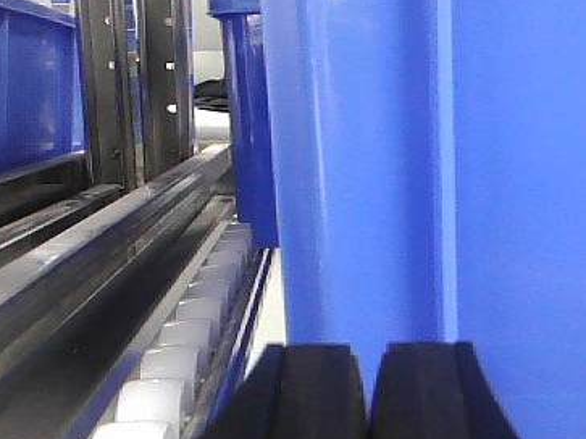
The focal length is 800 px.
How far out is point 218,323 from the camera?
1.377 ft

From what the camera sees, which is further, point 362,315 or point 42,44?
point 42,44

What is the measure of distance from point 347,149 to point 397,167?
12mm

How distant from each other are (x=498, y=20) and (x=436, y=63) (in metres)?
0.018

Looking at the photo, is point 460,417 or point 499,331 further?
point 499,331

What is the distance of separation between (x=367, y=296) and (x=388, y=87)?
0.054 meters

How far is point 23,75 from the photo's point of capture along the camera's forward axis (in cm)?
80.4

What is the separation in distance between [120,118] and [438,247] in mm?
751

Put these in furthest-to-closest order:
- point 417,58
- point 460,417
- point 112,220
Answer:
point 112,220
point 417,58
point 460,417

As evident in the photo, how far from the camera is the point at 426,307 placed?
0.182 metres

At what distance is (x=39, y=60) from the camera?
828mm

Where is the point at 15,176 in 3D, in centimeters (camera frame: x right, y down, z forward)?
(-23.7, -3.8, 70.6)

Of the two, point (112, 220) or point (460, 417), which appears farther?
point (112, 220)

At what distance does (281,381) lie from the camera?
0.099m

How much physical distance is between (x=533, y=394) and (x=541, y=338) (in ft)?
0.050

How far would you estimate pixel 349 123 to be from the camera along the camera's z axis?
0.176m

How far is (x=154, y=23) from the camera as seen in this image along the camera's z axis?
89.5 cm

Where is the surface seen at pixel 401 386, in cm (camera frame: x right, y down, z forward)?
(1.3, 2.0, 9.5)

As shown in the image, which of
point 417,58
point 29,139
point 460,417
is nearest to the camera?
point 460,417

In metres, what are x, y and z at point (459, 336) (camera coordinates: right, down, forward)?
(0.041, 0.029, 0.197)

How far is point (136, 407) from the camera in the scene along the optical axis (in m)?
0.327

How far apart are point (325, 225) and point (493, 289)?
42mm

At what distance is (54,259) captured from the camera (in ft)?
1.522
